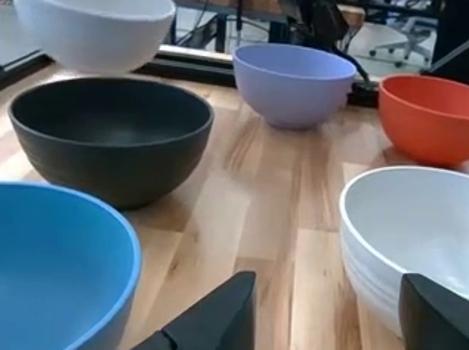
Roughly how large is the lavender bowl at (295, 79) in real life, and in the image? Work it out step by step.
Real span ≈ 12.7 cm
Edge pixels: (237, 87), (349, 87)
Apparent span = 349 - 237 = 112 px
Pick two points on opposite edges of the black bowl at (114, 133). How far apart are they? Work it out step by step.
Real span ≈ 12.5 cm
Edge pixels: (19, 143), (206, 143)
Apparent span = 206 - 19 = 187 px
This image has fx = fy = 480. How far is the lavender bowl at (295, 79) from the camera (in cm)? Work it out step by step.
Distance from the camera = focal length * real span / apparent span = 480 * 12.7 / 112 = 54.4 cm
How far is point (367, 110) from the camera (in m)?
0.680
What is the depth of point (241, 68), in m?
0.524
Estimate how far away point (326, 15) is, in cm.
64.0
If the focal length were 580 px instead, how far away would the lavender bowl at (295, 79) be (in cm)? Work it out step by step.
Distance from the camera = focal length * real span / apparent span = 580 * 12.7 / 112 = 65.8 cm
